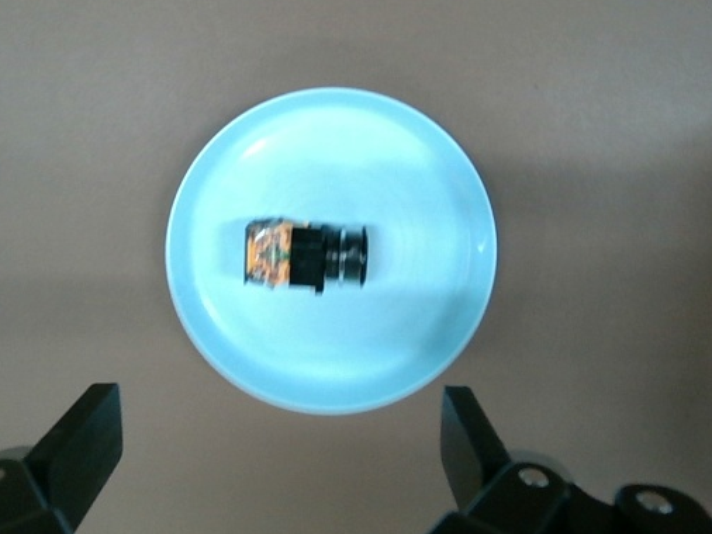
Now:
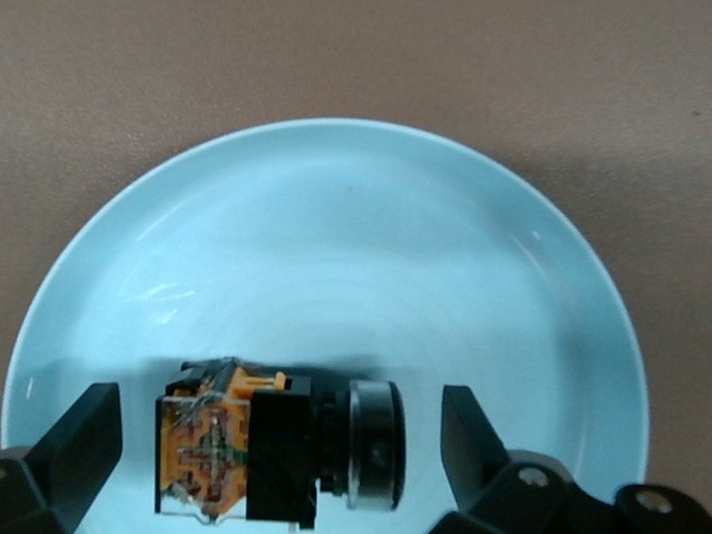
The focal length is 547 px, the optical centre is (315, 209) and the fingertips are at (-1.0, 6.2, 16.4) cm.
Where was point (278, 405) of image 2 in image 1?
[304, 233]
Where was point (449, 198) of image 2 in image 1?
[396, 131]
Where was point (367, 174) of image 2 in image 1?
[353, 119]
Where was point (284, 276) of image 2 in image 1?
[308, 172]
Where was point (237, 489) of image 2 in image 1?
[284, 273]
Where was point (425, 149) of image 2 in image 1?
[383, 105]
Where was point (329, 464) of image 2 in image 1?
[330, 260]
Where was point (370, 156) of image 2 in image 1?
[355, 109]
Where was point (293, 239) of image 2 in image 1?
[313, 153]
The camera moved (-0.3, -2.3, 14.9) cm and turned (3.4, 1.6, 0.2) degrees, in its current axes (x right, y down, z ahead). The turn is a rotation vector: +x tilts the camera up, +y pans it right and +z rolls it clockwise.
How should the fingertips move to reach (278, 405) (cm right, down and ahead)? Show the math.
In image 1: (304, 233)
Lens distortion: small
With the camera's turn undone = (304, 233) rotated by (-3.4, -1.6, -0.2) degrees = (289, 266)
Disparity in y = 266 - 405 = -139 px
Pixels from centre = 266 - 209 = 57 px
Depth = (focal length * move down - pixels from centre * move ahead) / disparity = (547 * (-2.3) - 57 * 14.9) / (-139) = (-1258.1 - 849.3) / (-139) = -2107.4 / (-139) = 15.2 cm
Right of the camera = (x - centre x) * depth / focal length = (278 - 315) * 15.2 / 547 = -1.0 cm
Down from the camera = (y - centre y) * depth / focal length = (405 - 209) * 15.2 / 547 = 5.4 cm
Offset = (right, down, depth) - fingertips = (-1.0, 5.4, 15.2) - (-1.0, 6.2, 16.4) = (0.0, -0.8, -1.2) cm
Would the fingertips close on that exact spot? yes
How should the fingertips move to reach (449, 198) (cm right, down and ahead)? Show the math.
In image 1: (396, 131)
Lens distortion: small
With the camera's turn undone = (396, 131) rotated by (-3.4, -1.6, -0.2) degrees = (380, 164)
Disparity in x = 380 - 449 = -69 px
Pixels from centre = 380 - 315 = 65 px
Depth = (focal length * move right - pixels from centre * move ahead) / disparity = (547 * (-0.3) - 65 * 14.9) / (-69) = (-164.1 - 968.5) / (-69) = -1132.6 / (-69) = 16.4 cm
Right of the camera = (x - centre x) * depth / focal length = (449 - 315) * 16.4 / 547 = 4.0 cm
Down from the camera = (y - centre y) * depth / focal length = (198 - 209) * 16.4 / 547 = -0.3 cm
Offset = (right, down, depth) - fingertips = (4.0, -0.3, 16.4) - (-1.0, 6.2, 16.4) = (5.0, -6.5, 0.0) cm
Would the fingertips close on that exact spot? no
